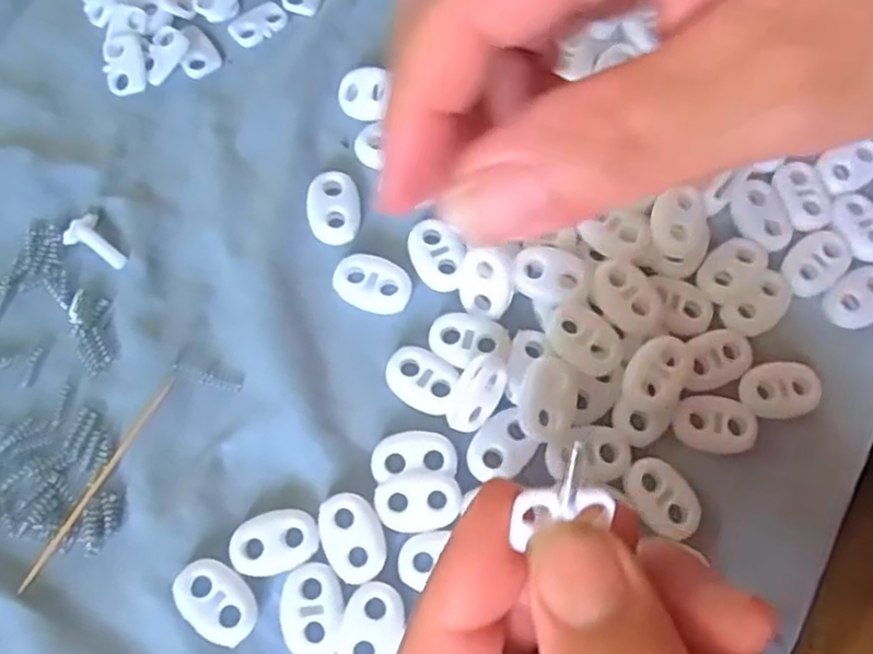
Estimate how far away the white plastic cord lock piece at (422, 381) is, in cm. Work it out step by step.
Opposite edges: (385, 367), (451, 392)
Real size ≈ 1.9 cm
Size in the image = √((451 - 385)² + (392 - 367)²) = 71 px
Focal length ≈ 760 px
Distance from the camera = focal length · real size / size in the image = 760 · 1.9 / 71 = 20.3 cm
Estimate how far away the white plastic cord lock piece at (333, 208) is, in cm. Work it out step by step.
Opposite edges: (333, 171), (333, 245)
Real size ≈ 2.2 cm
Size in the image = 245 - 171 = 74 px
Distance from the camera = focal length · real size / size in the image = 760 · 2.2 / 74 = 22.6 cm
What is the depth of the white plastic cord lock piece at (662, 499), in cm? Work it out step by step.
Opposite edges: (635, 461), (691, 536)
Real size ≈ 2.4 cm
Size in the image = √((691 - 635)² + (536 - 461)²) = 94 px
Distance from the camera = focal length · real size / size in the image = 760 · 2.4 / 94 = 19.4 cm
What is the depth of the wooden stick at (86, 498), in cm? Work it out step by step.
Opposite edges: (175, 373), (18, 594)
Real size ≈ 7.0 cm
Size in the image = √((175 - 18)² + (594 - 373)²) = 271 px
Distance from the camera = focal length · real size / size in the image = 760 · 7.0 / 271 = 19.6 cm
